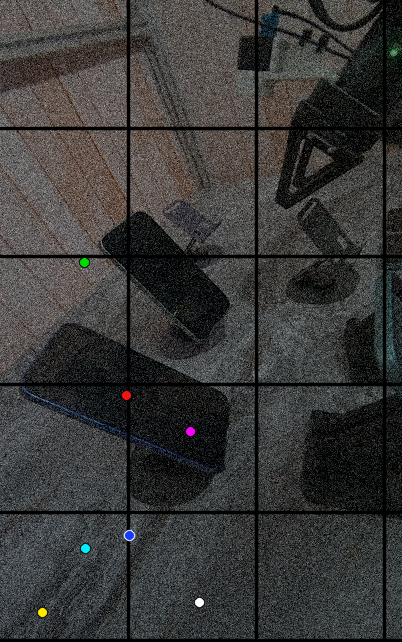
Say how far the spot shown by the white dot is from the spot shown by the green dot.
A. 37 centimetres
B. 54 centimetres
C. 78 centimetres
B.
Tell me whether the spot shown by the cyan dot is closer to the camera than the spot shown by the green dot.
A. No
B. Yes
B.
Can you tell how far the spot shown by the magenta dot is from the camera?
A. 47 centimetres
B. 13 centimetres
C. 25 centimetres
C.
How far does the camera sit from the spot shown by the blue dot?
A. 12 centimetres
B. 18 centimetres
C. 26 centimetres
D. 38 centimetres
C.
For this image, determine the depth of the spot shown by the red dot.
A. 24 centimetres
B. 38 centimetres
A.
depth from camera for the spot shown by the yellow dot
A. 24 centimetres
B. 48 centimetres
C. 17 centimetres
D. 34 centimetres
A.
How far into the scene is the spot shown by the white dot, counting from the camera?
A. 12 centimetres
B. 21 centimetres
B.
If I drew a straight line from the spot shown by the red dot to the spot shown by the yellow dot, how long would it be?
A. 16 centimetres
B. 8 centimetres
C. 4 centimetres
A.
